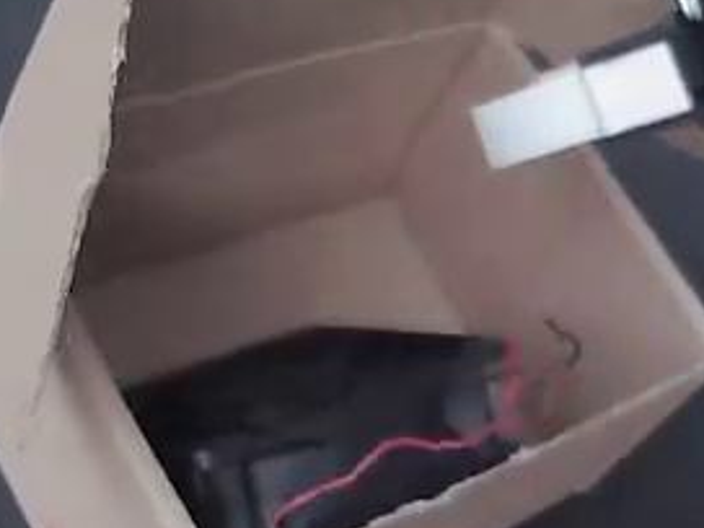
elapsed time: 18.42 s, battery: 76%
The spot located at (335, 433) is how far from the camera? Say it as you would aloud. Thirty-three centimetres
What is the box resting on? It appears to rest on a dark surface.
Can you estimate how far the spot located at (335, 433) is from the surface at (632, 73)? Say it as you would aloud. Eleven centimetres
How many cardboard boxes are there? One cardboard box
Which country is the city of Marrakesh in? Marrakesh is in Morocco.
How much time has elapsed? The elapsed time is 18.42 s.
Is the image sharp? No, it is rather blurry and low in detail.
